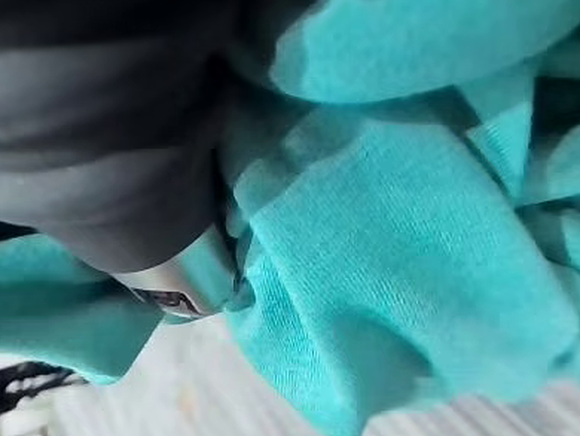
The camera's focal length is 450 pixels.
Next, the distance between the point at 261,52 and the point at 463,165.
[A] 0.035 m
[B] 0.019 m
A
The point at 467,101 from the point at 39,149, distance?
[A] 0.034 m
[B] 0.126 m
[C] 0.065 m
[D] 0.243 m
C
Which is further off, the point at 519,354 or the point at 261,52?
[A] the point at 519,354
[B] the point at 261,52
A
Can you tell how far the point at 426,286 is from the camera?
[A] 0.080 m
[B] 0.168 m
A
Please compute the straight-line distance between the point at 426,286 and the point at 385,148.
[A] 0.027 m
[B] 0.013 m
A
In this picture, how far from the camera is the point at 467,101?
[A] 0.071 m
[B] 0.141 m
A
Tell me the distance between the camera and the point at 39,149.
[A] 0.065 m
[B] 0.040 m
A
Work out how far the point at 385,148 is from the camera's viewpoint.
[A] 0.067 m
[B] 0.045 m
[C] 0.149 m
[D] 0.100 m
A
